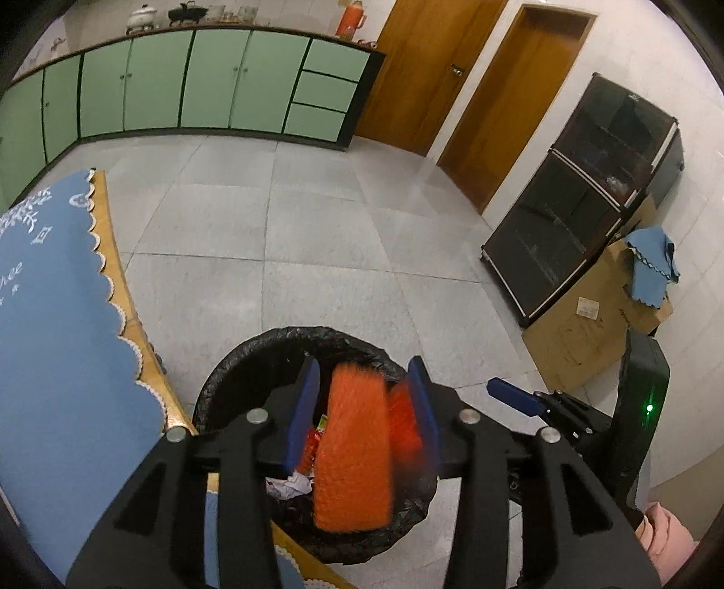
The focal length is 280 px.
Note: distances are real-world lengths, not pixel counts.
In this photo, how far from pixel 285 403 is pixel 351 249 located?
1.022 meters

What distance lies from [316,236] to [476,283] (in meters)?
0.769

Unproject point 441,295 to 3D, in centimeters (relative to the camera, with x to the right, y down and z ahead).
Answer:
(31.1, -0.9, 109.6)

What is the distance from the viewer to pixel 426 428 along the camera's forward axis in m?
0.076

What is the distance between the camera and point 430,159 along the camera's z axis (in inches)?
96.80

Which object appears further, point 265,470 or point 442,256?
point 442,256

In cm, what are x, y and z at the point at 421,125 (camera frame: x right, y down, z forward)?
(53.0, -159.8, 219.3)

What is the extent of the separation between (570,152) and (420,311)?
98.1cm

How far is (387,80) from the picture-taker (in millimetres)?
1799

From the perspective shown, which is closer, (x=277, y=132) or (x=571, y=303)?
(x=571, y=303)

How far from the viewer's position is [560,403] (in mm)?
177

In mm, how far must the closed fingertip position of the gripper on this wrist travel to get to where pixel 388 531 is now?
285

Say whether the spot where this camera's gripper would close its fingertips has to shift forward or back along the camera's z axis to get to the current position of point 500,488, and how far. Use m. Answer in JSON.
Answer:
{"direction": "back", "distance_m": 0.084}

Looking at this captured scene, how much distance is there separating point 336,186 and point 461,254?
2.451ft

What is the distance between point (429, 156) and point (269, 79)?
1.743 meters

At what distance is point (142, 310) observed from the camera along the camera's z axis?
602mm

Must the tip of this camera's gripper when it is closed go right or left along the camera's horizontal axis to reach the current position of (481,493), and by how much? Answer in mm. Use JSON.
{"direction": "right", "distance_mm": 26}

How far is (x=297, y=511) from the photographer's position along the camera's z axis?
311 millimetres

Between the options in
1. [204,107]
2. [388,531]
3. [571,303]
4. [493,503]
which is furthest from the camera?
[204,107]

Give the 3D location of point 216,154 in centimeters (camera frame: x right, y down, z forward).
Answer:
(-82.9, -80.0, 124.6)

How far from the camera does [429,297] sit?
106.2 centimetres

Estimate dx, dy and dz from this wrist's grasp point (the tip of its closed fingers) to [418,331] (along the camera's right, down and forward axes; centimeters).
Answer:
(18.2, 8.2, 79.5)

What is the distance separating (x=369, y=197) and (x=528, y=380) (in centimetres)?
118.6

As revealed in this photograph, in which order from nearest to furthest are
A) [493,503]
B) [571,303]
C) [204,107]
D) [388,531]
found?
1. [493,503]
2. [388,531]
3. [571,303]
4. [204,107]

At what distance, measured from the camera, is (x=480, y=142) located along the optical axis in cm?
205.6

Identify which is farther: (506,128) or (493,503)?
(506,128)

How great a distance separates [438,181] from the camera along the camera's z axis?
2.072 metres
